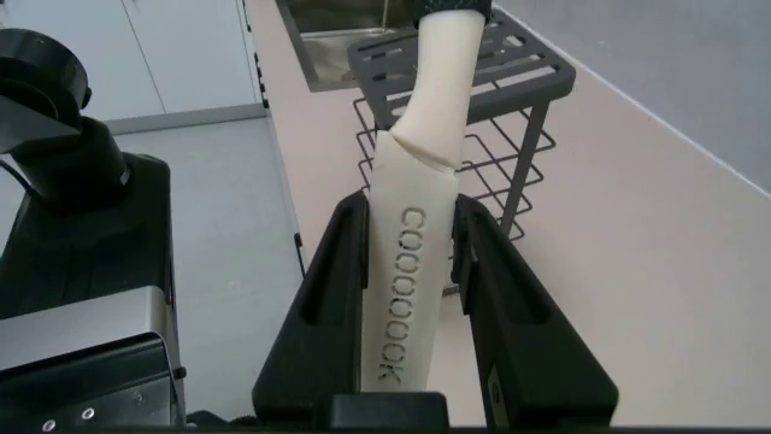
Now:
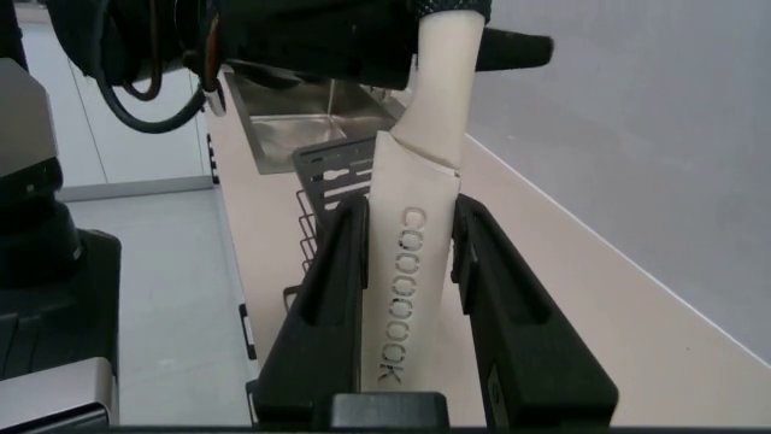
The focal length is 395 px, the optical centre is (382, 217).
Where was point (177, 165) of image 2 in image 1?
[230, 93]
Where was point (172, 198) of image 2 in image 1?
[228, 127]
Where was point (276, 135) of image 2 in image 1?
[328, 54]
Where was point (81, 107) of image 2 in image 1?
[132, 33]
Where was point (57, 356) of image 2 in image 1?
[112, 283]
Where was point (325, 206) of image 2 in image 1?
[392, 112]
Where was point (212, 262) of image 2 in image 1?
[269, 191]
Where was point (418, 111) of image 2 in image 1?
moved
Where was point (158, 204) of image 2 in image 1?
[214, 133]
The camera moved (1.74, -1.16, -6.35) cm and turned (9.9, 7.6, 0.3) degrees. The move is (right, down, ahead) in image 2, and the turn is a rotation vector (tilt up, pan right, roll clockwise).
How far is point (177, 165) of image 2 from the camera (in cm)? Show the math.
In image 1: (230, 93)
Lens distortion: small
Without the rotation = (230, 93) rotated by (-9.9, -7.6, -0.3) degrees = (173, 161)
Parallax in x = 173 - 177 = -4 px, too small to triangulate
Depth by eye ~ 164.7 cm
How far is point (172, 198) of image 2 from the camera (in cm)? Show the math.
In image 1: (228, 127)
Lens distortion: small
Without the rotation = (228, 127) rotated by (-9.9, -7.6, -0.3) degrees = (168, 194)
Parallax in x = 168 - 172 = -4 px, too small to triangulate
Depth by eye ~ 170.8 cm
